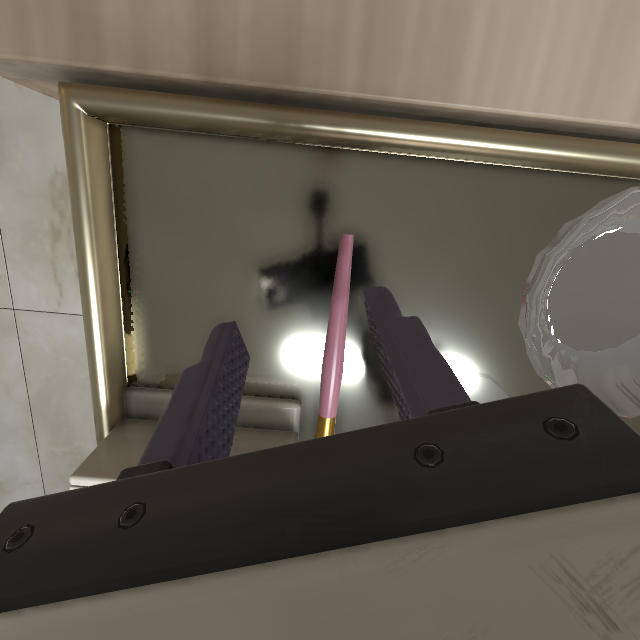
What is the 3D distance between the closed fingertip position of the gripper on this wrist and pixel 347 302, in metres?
0.056

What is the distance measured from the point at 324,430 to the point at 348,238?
4.58 inches

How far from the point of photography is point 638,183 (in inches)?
7.52

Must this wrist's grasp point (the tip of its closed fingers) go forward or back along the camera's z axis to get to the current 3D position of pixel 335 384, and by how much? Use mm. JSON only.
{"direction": "forward", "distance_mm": 60}

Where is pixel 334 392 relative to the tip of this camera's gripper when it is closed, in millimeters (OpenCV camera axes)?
(15, 41, 61)

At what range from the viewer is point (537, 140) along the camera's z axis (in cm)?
16.7

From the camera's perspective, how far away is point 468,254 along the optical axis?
0.202 metres

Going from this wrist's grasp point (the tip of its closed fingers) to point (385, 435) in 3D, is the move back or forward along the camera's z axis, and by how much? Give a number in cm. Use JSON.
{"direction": "back", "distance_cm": 9.0}

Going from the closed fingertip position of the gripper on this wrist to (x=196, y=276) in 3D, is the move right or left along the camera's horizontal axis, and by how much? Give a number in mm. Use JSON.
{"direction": "left", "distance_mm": 64}

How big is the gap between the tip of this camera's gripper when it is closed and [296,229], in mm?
69

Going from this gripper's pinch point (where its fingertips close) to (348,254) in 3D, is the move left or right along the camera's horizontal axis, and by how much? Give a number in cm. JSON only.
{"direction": "right", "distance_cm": 2.2}

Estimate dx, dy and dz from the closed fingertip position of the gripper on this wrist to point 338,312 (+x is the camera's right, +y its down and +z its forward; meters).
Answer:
(0.017, -0.006, 0.049)

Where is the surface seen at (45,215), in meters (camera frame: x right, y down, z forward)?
(-0.689, -0.262, 0.896)

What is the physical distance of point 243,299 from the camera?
0.209 metres

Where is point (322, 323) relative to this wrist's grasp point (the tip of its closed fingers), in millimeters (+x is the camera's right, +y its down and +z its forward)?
(8, 0, 61)

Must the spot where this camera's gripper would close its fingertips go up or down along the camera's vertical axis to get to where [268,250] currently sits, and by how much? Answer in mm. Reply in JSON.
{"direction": "up", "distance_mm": 41}

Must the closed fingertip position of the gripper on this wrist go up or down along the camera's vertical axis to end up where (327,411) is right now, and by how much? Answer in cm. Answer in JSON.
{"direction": "down", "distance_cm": 5.3}

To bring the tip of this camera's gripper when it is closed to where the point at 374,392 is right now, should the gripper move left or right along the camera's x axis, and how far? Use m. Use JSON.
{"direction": "right", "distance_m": 0.042}
